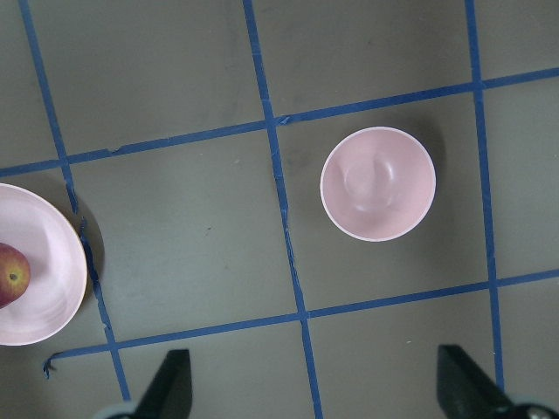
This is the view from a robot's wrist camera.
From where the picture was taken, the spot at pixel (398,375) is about 0.519 m away.
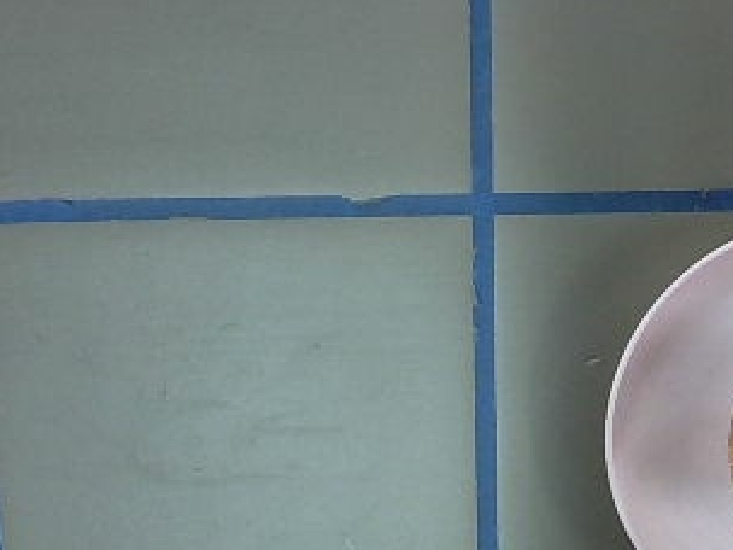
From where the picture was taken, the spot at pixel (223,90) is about 0.525 m away.
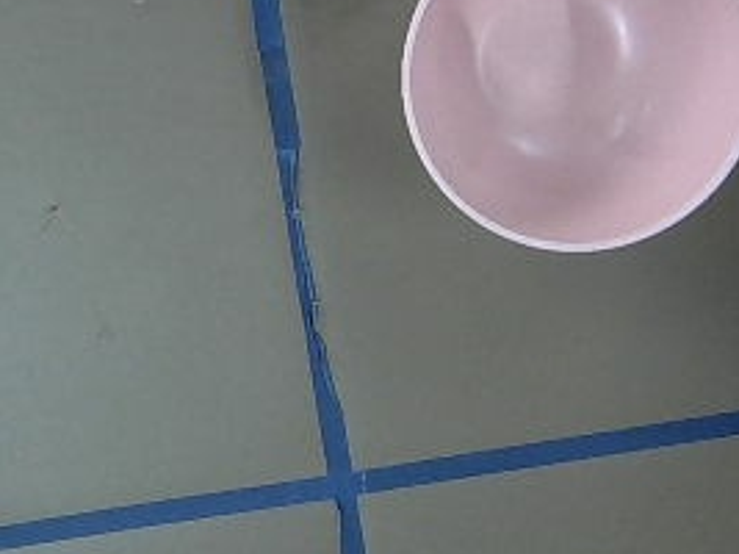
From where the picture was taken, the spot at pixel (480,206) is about 0.448 m away.
